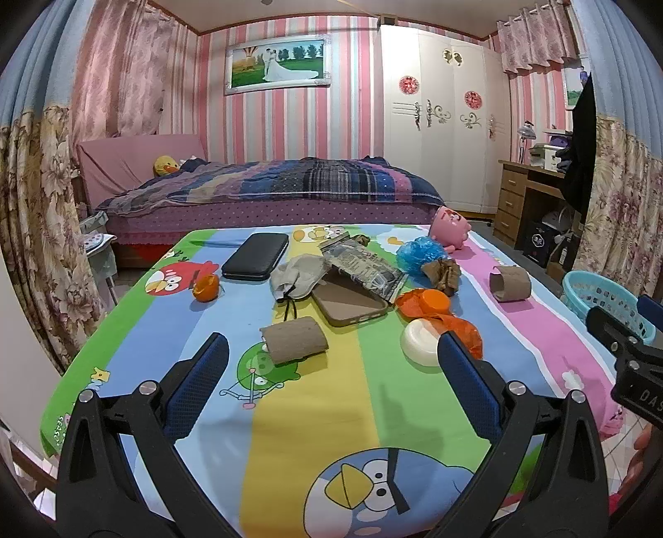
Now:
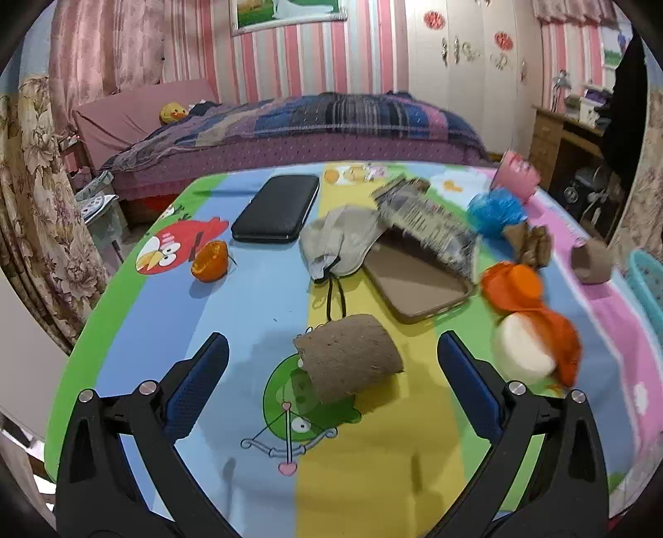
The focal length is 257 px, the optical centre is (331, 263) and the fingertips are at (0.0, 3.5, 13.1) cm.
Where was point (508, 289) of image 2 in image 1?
[420, 305]
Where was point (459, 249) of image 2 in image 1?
[385, 282]
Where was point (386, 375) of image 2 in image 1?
[316, 348]
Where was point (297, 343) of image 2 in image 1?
[262, 330]
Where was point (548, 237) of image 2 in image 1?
[453, 267]
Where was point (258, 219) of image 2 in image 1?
[241, 263]
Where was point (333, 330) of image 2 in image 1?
[284, 323]
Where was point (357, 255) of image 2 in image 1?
[307, 285]
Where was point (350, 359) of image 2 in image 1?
[292, 336]
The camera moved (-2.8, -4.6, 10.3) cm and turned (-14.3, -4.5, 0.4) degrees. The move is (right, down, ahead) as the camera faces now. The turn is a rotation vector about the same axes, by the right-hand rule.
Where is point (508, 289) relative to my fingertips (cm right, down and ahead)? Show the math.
In image 1: (420, 305)
Lens distortion: too large to triangulate
Estimated depth: about 18.8 cm
Right of the camera: about 15.8 cm
Down from the camera: about 2.3 cm
From the fingertips = (right, down, depth) - fingertips = (15.8, 2.3, 18.8) - (0.0, 3.5, 13.1) = (15.8, -1.2, 5.7) cm
Between the fingers? no
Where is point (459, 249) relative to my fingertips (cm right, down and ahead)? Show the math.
In image 1: (385, 282)
Lens distortion: too large to triangulate
Estimated depth: about 23.3 cm
Right of the camera: about 12.7 cm
Down from the camera: about -1.4 cm
From the fingertips = (right, down, depth) - fingertips = (12.7, -1.4, 23.3) - (0.0, 3.5, 13.1) = (12.7, -4.9, 10.2) cm
Between the fingers? no
